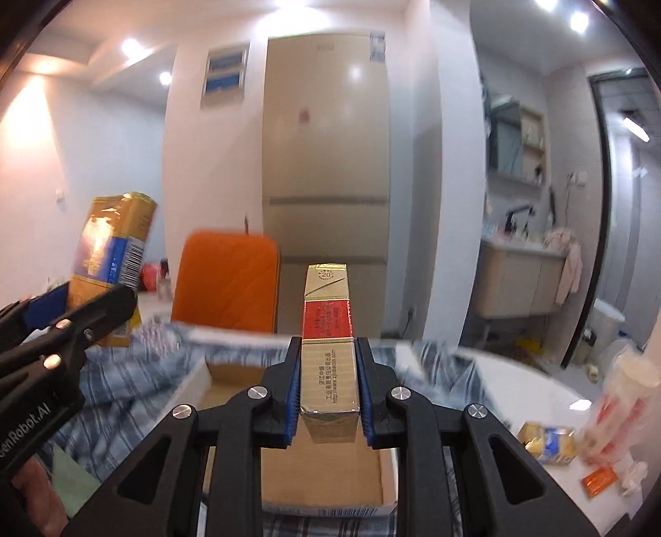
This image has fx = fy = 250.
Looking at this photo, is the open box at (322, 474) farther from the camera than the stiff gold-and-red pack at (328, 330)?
yep

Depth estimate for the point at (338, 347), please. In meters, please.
0.107 meters

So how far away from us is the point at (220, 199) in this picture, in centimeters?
146.1 centimeters

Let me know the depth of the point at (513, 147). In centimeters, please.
124.2 centimeters

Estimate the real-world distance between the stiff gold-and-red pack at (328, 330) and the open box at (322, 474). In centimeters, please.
19.7 centimeters

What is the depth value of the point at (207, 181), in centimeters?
142.3 centimeters

